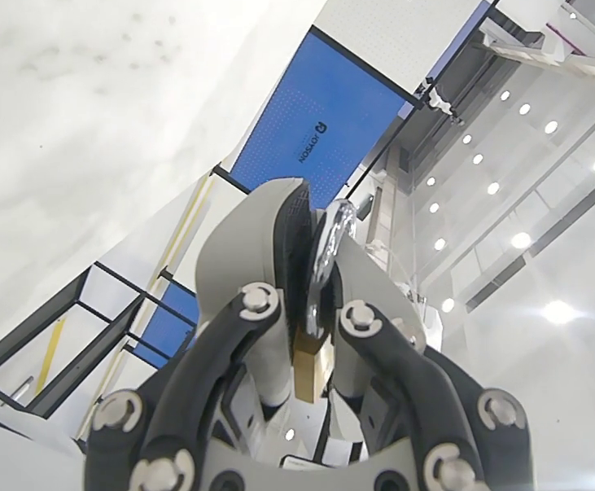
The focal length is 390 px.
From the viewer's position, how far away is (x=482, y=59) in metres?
11.620

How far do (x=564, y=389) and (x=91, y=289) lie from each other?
29.288 ft

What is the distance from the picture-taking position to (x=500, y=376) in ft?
29.377

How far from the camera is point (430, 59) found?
2.663 metres

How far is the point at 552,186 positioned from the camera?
948.5cm

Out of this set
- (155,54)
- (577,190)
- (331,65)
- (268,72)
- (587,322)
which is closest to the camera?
(155,54)

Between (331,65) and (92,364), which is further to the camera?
(331,65)

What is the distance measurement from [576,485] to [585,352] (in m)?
2.473

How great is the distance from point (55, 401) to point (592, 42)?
12.654m

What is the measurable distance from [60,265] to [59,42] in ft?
0.728

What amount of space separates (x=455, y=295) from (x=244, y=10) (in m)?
11.275

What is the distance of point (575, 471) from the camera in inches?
275.71

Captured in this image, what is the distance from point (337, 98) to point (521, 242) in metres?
8.625

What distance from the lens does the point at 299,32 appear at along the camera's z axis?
19.25 inches

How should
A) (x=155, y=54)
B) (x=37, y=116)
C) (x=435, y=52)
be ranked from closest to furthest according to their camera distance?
(x=37, y=116) → (x=155, y=54) → (x=435, y=52)

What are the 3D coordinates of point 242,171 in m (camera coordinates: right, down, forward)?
(-0.509, -0.687, 3.611)

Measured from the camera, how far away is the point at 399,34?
103.98 inches

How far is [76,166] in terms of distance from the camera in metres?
0.224

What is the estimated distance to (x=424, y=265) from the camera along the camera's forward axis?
11.576m

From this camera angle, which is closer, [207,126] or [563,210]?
[207,126]

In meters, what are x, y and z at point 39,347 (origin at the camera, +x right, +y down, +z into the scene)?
(-1.670, 0.658, 2.597)

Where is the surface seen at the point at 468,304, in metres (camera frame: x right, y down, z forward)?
(4.602, 1.580, 10.310)

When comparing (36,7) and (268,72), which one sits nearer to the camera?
(36,7)
